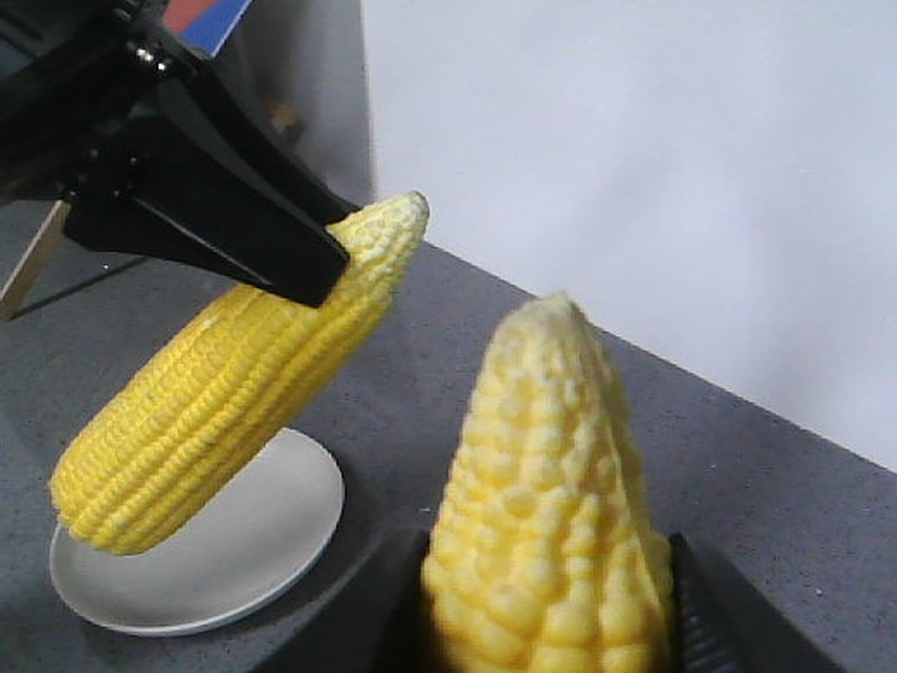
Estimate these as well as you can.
**In the picture, is moving to the cob from the centre a move towards or away from the right edge?
(a) towards
(b) away from**
(b) away from

**With the gripper at the image centre, which of its sides is less likely to bump the cob, right or left?
(a) right
(b) left**
(a) right

